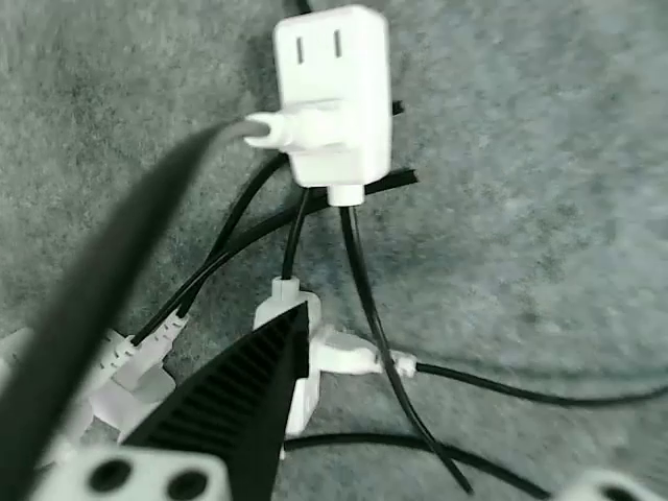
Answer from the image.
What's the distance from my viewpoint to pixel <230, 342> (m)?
Around 0.205 meters.

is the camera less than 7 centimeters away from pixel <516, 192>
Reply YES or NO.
NO

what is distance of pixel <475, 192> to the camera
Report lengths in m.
0.159 meters or so.

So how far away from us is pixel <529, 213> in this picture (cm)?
That's 15.6 centimeters.

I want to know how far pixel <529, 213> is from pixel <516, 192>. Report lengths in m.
The distance is about 0.008 meters.

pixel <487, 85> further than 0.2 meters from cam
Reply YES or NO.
NO

